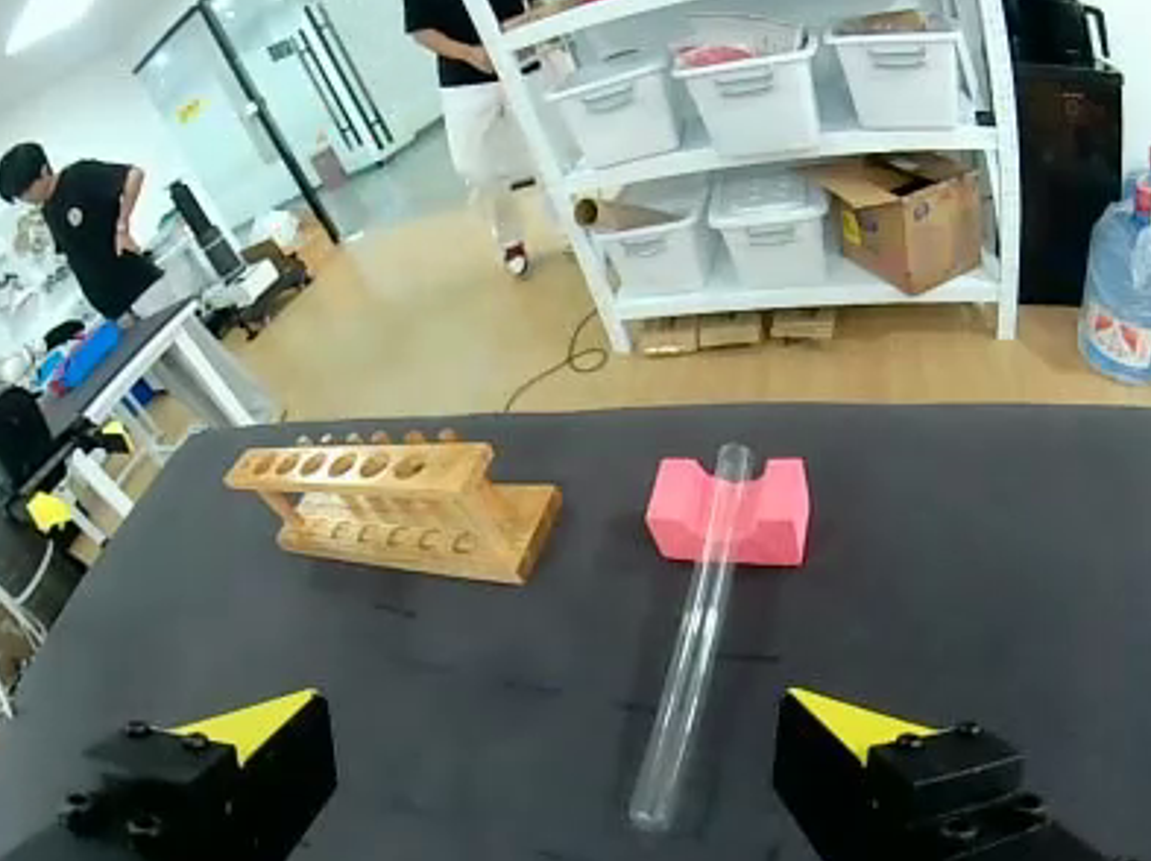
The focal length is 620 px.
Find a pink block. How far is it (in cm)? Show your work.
Pixel: (680, 513)
Opposite edges: (648, 512), (809, 512)
Apparent span = 809 - 648 = 161 px
Real span ≈ 8.4 cm
Depth = focal length · real span / apparent span = 620 · 8.4 / 161 = 32.3 cm
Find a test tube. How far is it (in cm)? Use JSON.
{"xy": [692, 651], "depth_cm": 28.1}
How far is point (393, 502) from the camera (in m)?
0.401
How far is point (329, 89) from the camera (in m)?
3.591
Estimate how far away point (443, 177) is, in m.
3.789
